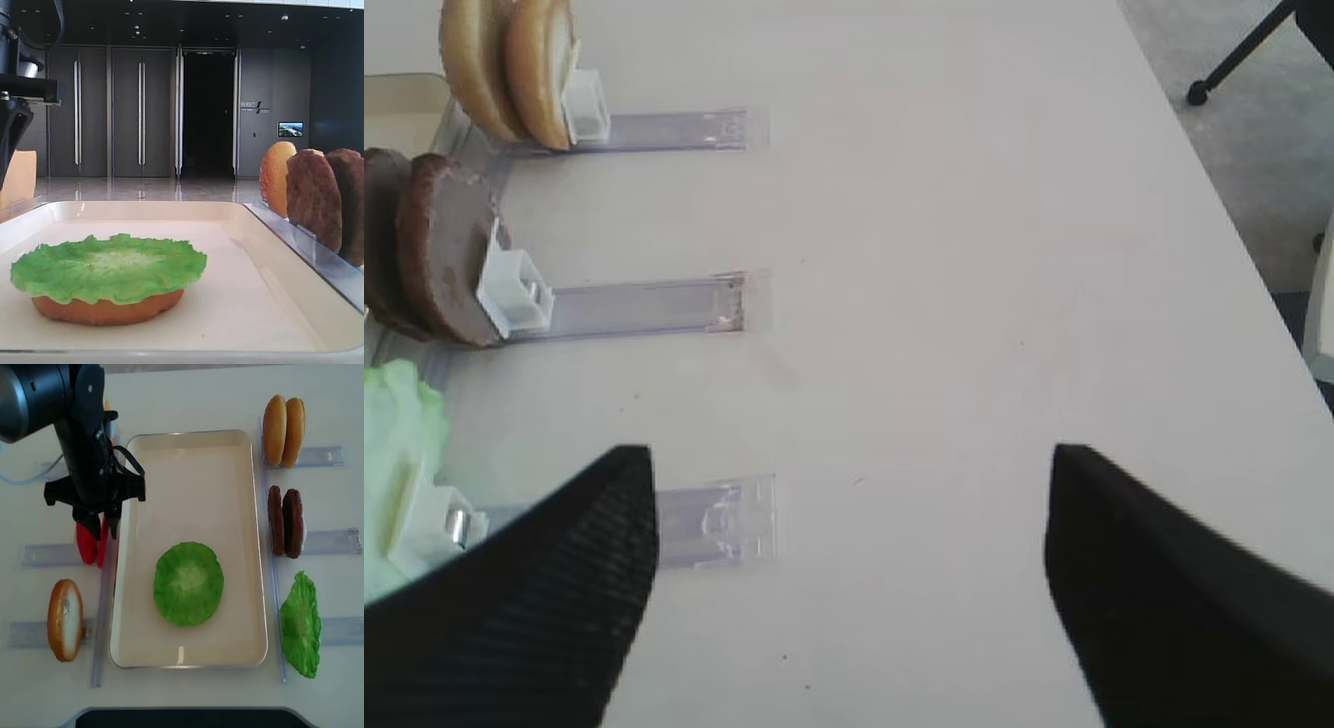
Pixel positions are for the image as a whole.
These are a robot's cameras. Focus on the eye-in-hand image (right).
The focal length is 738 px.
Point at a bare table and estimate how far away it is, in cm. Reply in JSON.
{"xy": [970, 228], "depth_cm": 40.1}
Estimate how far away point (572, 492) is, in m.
0.098
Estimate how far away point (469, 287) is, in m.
0.298
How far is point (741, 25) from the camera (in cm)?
50.5
